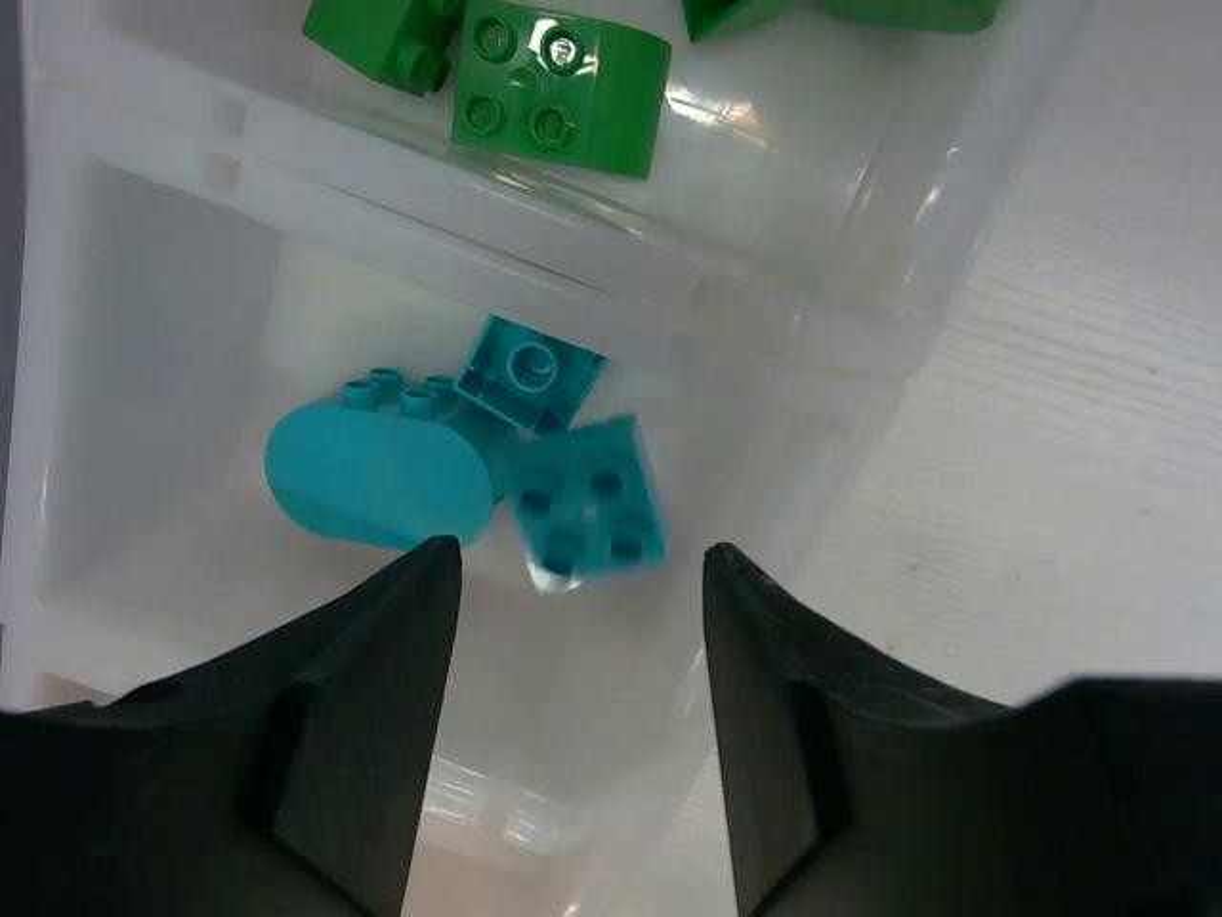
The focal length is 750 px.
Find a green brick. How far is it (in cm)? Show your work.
Pixel: (558, 86)
Opposite edges: (458, 69), (661, 107)
Apparent size = √((661 − 458)² + (107 − 69)²) = 207 px
Actual size ≈ 4.8 cm
Depth = focal length × actual size / apparent size = 750 × 4.8 / 207 = 17.4 cm
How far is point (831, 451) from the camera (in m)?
0.173
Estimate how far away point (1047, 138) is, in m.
0.183
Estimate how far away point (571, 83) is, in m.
0.164
